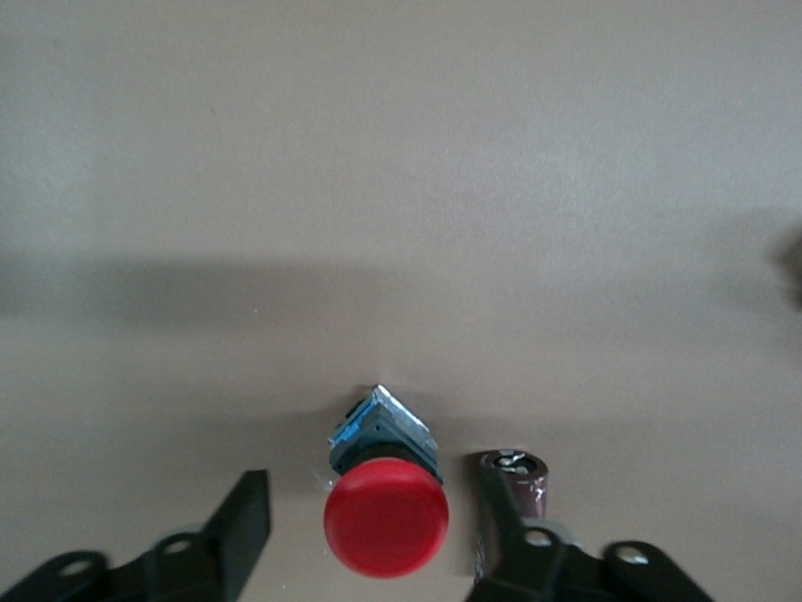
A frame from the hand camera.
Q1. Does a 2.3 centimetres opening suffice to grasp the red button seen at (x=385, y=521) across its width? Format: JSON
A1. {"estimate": false}

